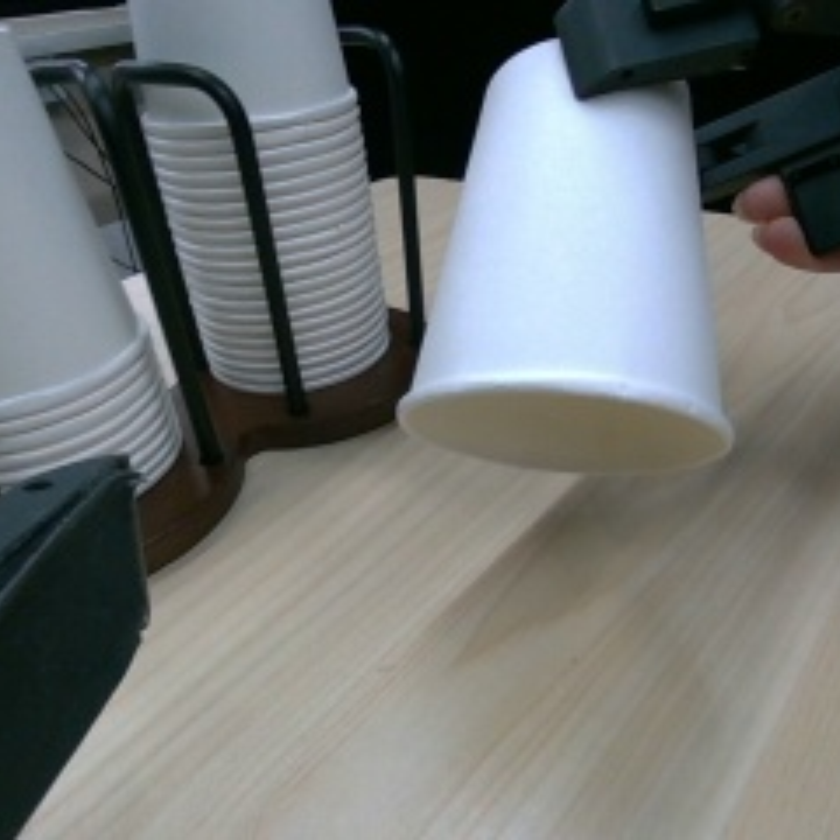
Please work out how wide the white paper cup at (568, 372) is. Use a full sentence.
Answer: The white paper cup at (568, 372) measures 6.1 centimeters across.
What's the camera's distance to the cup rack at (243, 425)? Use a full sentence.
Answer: From where the picture was taken, the cup rack at (243, 425) is about 27.2 centimeters away.
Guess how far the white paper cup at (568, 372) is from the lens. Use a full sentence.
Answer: The white paper cup at (568, 372) is at a depth of 14.8 centimeters.
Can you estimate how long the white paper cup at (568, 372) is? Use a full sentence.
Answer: Judging from the image, the white paper cup at (568, 372) is about 9.2 centimeters long.
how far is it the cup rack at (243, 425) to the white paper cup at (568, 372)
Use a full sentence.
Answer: The distance from the cup rack at (243, 425) to the white paper cup at (568, 372) is 15.8 centimeters.
